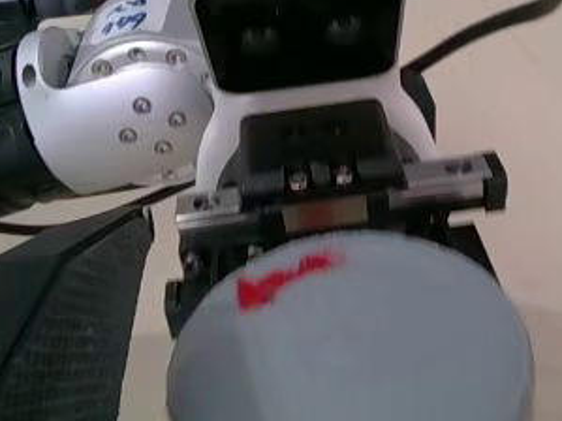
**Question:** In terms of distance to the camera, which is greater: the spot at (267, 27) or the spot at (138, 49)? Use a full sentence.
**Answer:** Between the spot at (267, 27) and the spot at (138, 49), the one lying at greater depth is the spot at (138, 49).

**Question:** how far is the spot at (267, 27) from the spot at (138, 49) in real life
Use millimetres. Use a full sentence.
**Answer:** Going straight from the spot at (138, 49) to the spot at (267, 27) covers 93 millimeters.

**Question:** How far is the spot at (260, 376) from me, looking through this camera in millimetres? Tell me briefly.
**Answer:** The depth of the spot at (260, 376) is 90 millimeters.

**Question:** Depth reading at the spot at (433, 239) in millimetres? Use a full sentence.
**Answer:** The photo places the spot at (433, 239) at a depth of 164 millimeters.

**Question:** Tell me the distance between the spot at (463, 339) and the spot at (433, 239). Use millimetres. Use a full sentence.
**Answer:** The spot at (433, 239) lies at a distance from the spot at (463, 339) of about 76 millimeters.

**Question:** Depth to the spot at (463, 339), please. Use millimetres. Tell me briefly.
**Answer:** The depth of the spot at (463, 339) is 90 millimeters.

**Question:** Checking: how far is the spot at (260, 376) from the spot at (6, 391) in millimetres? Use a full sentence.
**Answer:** The estimated distance from the spot at (6, 391) to the spot at (260, 376) is 32 millimeters.

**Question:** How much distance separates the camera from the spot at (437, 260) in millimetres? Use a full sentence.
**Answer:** The camera sees the spot at (437, 260) at a depth of 102 millimeters.

